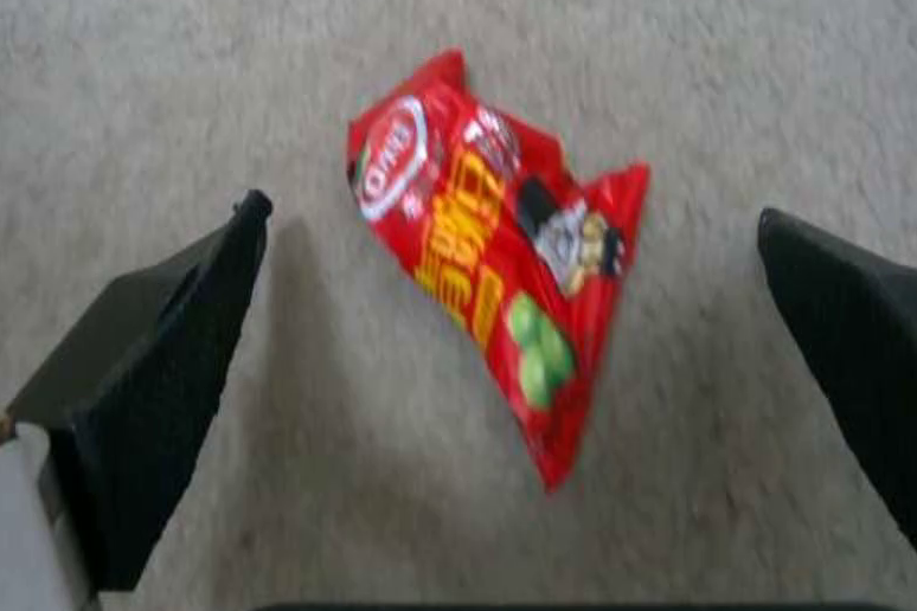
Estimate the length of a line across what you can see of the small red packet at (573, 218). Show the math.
Actual size ≈ 4.8 cm
Edge pixels: (444, 306), (647, 169)
Size in the image = √((647 − 444)² + (306 − 169)²) = 245 px
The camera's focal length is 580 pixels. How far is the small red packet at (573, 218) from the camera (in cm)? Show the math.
Distance = focal length × actual size ÷ size in the image = 580 × 4.8 ÷ 245 = 11.4 cm
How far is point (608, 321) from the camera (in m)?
0.114
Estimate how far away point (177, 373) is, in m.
0.087
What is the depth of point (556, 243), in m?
0.114
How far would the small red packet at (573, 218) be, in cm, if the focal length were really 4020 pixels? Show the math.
Distance = focal length × actual size ÷ size in the image = 4020 × 4.8 ÷ 245 = 78.8 cm
